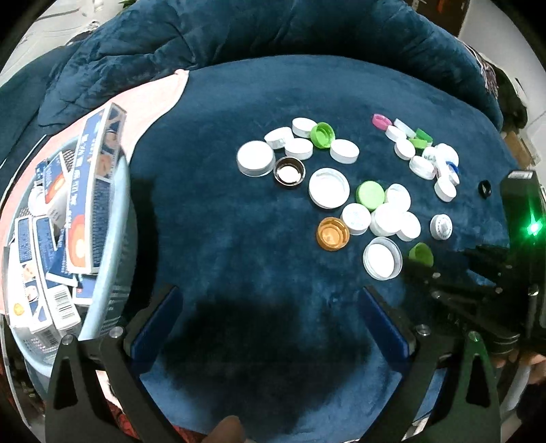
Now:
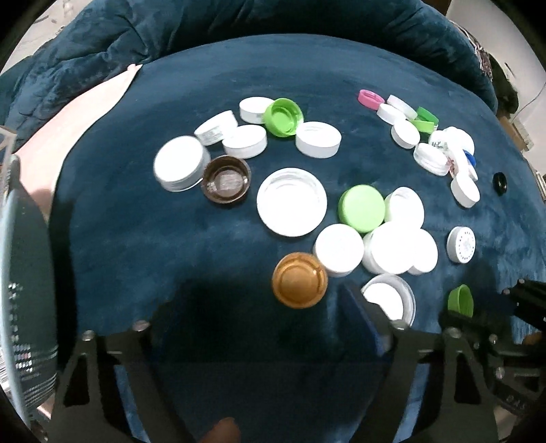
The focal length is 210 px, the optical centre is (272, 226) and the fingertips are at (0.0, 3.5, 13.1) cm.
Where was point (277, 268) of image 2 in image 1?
[319, 226]
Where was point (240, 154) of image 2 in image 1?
[297, 157]
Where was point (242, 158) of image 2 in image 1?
[299, 160]
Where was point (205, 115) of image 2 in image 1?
[265, 126]
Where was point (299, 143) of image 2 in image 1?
[332, 153]
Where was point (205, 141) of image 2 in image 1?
[273, 146]
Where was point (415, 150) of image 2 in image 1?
[410, 161]
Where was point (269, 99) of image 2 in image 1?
[312, 121]
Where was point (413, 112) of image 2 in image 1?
[413, 133]
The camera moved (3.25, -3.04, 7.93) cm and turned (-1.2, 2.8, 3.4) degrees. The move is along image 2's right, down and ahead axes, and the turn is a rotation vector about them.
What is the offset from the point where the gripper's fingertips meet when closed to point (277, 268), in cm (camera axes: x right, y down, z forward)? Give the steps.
Match in image 1: (319, 226)
Lens distortion: small
Without the rotation = (319, 226) rotated by (1.2, -2.8, -3.4) degrees = (308, 219)
Disparity in y = 219 - 268 = -49 px
Pixels from centre = 219 - 226 = -7 px
Depth = (focal length * move down - pixels from centre * move ahead) / disparity = (210 * (-3.04) - (-7) * 7.93) / (-49) = (-638.4 - (-55.51)) / (-49) = -582.89 / (-49) = 11.9 cm
Right of the camera = (x - centre x) * depth / focal length = (277 - 272) * 11.9 / 210 = 0.3 cm
Down from the camera = (y - centre y) * depth / focal length = (268 - 226) * 11.9 / 210 = 2.4 cm
Offset = (right, down, depth) - fingertips = (0.3, 2.4, 11.9) - (0.0, 3.5, 13.1) = (0.3, -1.1, -1.2) cm
Would closing now pinch that exact spot? maybe
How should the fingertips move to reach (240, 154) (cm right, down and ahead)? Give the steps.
Match in image 1: (297, 157)
Lens distortion: small
Without the rotation = (297, 157) rotated by (1.2, -2.8, -3.4) degrees = (283, 151)
Disparity in x = 283 - 240 = 43 px
Pixels from centre = 283 - 272 = 11 px
Depth = (focal length * move right - pixels from centre * move ahead) / disparity = (210 * 3.25 - 11 * 7.93) / 43 = (682.5 - 87.23) / 43 = 595.27 / 43 = 13.8 cm
Right of the camera ≈ -2.2 cm
Down from the camera ≈ -4.9 cm
Offset = (right, down, depth) - fingertips = (-2.2, -4.9, 13.8) - (0.0, 3.5, 13.1) = (-2.2, -8.4, 0.7) cm
Would closing now pinch that exact spot? no
